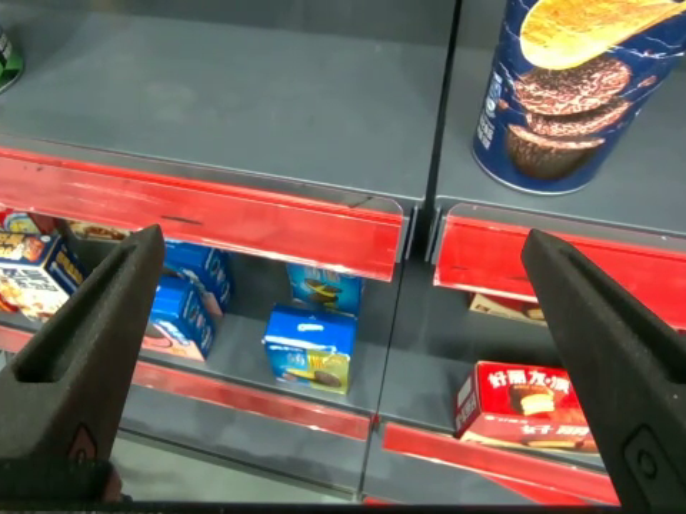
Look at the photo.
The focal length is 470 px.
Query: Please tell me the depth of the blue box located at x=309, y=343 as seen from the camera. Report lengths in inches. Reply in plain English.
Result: The blue box located at x=309, y=343 appears at a camera distance of 19.9 in.
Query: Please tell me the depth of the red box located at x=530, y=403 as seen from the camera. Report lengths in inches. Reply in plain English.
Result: The red box located at x=530, y=403 appears at a camera distance of 19.4 in.
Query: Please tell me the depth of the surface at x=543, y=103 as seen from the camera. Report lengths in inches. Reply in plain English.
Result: The surface at x=543, y=103 appears at a camera distance of 8.9 in.
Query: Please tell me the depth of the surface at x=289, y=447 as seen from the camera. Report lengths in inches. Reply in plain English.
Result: The surface at x=289, y=447 appears at a camera distance of 41.4 in.
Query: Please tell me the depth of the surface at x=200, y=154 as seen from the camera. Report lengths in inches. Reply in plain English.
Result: The surface at x=200, y=154 appears at a camera distance of 10.8 in.
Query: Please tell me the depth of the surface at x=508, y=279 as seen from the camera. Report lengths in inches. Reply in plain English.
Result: The surface at x=508, y=279 appears at a camera distance of 10.2 in.
